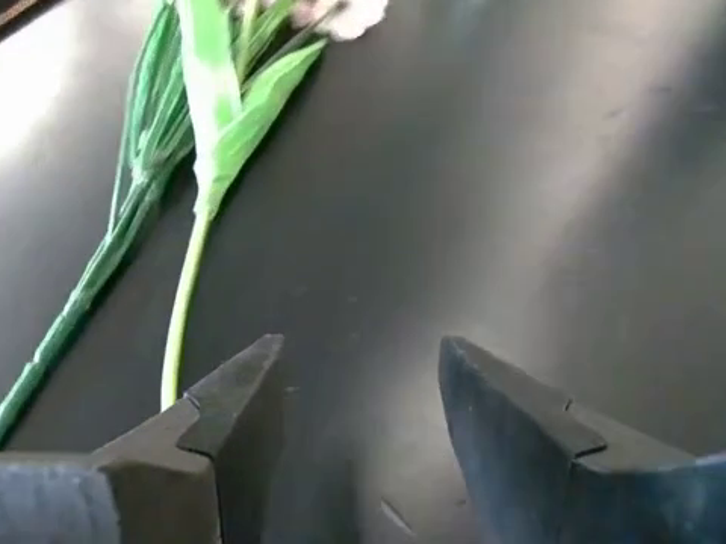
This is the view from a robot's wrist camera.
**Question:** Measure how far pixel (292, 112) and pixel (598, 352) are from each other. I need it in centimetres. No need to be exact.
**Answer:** 16 centimetres

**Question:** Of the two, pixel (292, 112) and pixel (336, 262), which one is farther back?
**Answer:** Pixel (292, 112)

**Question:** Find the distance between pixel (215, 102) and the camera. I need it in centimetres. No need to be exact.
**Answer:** 19 centimetres

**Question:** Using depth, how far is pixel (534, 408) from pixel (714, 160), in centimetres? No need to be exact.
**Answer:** 21 centimetres

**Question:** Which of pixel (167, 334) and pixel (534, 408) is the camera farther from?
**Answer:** Pixel (167, 334)

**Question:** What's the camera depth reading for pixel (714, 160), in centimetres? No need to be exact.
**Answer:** 23 centimetres

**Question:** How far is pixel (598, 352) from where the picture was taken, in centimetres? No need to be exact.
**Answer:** 18 centimetres

